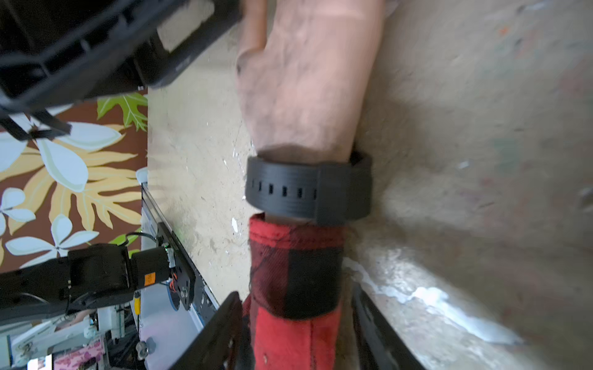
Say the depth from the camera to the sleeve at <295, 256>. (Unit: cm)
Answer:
9.7 cm
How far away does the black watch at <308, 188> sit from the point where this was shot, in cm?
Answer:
8.8 cm
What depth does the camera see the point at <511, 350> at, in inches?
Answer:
3.6 in
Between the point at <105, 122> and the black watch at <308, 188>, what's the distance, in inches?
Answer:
25.8 in
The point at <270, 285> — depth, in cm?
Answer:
10.1 cm
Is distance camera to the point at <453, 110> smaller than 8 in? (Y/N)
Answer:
Y
